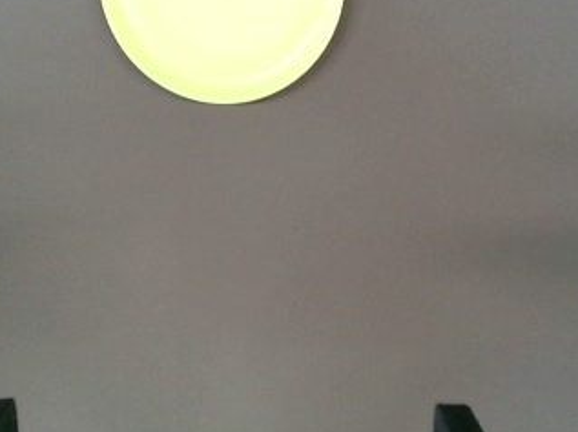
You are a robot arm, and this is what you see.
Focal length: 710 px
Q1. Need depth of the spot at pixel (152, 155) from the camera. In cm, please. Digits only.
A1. 58.3

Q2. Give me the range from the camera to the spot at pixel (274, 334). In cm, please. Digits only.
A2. 63.3

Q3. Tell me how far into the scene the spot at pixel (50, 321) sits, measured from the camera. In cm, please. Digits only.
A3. 64.6

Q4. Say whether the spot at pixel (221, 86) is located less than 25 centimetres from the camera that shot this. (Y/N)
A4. N.

